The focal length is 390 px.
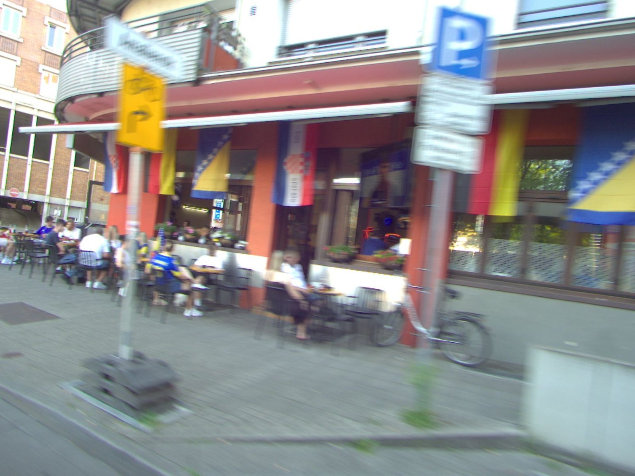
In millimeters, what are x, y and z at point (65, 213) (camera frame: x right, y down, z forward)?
(-19089, -1800, 28897)

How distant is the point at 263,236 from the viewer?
7.82 m

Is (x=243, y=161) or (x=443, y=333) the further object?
(x=243, y=161)

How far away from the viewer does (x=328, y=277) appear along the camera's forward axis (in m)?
7.29

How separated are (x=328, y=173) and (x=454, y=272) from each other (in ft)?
9.27

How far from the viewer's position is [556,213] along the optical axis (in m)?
10.4

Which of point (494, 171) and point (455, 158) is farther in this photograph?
point (494, 171)

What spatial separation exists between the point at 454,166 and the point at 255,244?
5.05 meters

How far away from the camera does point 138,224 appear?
9.43 meters

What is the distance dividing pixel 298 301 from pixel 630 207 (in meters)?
4.37

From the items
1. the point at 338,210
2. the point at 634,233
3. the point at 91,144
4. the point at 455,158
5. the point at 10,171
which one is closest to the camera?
the point at 455,158

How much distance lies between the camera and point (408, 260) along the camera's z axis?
21.0ft

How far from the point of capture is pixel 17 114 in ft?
90.6

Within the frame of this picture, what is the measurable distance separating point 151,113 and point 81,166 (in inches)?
1479

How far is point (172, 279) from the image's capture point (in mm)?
6119

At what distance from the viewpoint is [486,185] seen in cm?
565

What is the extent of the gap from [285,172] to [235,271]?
230 centimetres

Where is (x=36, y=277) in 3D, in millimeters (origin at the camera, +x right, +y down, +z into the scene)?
(-6336, 851, 8526)

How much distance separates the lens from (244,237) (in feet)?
27.3

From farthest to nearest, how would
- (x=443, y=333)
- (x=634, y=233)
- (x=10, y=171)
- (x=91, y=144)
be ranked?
(x=10, y=171) > (x=91, y=144) > (x=634, y=233) > (x=443, y=333)

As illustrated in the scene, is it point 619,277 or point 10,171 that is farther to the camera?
point 10,171

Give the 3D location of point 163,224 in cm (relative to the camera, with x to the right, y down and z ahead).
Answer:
(-369, -31, 920)

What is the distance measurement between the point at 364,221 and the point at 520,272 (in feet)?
29.1
